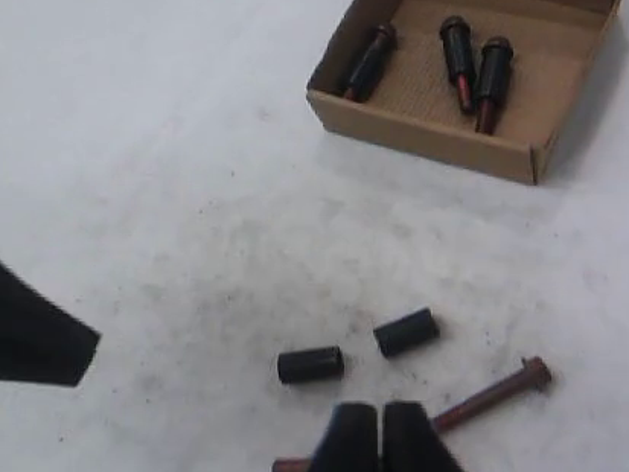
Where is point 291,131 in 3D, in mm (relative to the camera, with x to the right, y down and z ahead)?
(-15, -71, 512)

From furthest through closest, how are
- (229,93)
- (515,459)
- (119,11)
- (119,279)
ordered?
1. (119,11)
2. (229,93)
3. (119,279)
4. (515,459)

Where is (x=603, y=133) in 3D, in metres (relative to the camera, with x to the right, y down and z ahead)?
(0.177, -0.063, 0.445)

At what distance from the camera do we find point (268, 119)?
52.2 cm

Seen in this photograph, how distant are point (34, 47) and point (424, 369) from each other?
41.8cm

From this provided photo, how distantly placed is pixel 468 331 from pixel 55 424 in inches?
9.77

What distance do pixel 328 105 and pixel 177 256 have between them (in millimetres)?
136

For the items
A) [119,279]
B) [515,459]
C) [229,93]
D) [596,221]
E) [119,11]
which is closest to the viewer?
[515,459]

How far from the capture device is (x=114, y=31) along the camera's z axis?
607 millimetres

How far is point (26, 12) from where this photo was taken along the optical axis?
64.5 centimetres

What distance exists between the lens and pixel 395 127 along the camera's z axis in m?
0.453

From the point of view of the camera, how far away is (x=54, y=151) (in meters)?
0.562

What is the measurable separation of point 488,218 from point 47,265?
0.952 ft

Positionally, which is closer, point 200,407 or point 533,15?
point 200,407

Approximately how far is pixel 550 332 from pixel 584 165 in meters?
0.110

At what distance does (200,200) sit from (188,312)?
0.081 meters

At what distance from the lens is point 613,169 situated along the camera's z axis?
16.99 inches

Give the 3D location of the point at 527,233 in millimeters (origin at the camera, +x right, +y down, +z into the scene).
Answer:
(124, -1, 427)

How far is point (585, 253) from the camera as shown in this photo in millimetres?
412

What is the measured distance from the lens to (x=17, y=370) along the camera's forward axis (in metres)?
0.287

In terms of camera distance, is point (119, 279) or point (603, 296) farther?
point (119, 279)

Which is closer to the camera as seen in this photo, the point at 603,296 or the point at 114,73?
the point at 603,296

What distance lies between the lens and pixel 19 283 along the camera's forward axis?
0.289 m
